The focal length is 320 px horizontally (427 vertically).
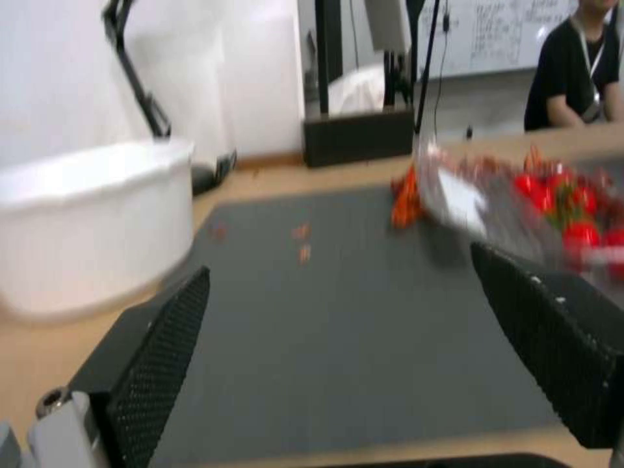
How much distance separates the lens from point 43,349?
0.265m

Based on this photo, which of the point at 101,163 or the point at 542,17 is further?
the point at 542,17

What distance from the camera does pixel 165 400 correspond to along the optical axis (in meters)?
0.090

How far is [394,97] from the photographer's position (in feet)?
6.693

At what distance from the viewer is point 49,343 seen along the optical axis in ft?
0.890

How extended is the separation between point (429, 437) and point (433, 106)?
2.887 meters

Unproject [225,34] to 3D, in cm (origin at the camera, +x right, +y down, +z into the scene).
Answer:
(-19.1, -34.0, 69.6)

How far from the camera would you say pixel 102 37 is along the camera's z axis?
2.257ft

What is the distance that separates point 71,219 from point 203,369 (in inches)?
6.01

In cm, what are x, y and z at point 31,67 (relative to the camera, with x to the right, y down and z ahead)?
(-62.3, -28.7, 69.5)

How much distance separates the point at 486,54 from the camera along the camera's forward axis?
239.1 cm

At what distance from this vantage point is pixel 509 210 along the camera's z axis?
330 millimetres

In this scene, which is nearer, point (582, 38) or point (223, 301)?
point (223, 301)

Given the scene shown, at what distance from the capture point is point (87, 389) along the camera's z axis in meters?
0.070

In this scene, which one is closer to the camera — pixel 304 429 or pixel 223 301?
pixel 304 429

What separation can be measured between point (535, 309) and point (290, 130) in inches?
26.72

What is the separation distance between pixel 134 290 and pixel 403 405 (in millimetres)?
269

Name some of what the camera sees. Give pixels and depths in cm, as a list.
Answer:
- bowl [91,221]: 27.0 cm
- tray [520,201]: 34.5 cm
